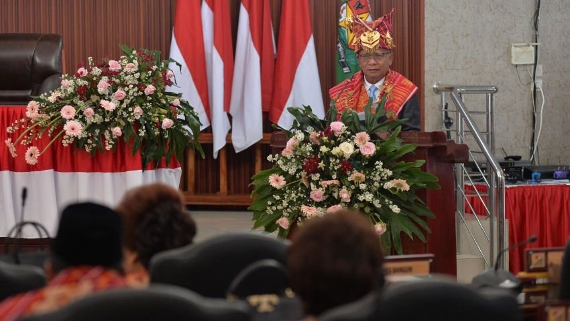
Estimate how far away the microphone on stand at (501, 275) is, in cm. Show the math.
Edges: (534, 236), (515, 295)
Real size ~ 19.5 cm
Apparent size = sqrt((534 - 515)**2 + (295 - 236)**2) = 62 px
Focal length ~ 1700 px
Depth = focal length * real size / apparent size = 1700 * 19.5 / 62 = 534.7 cm
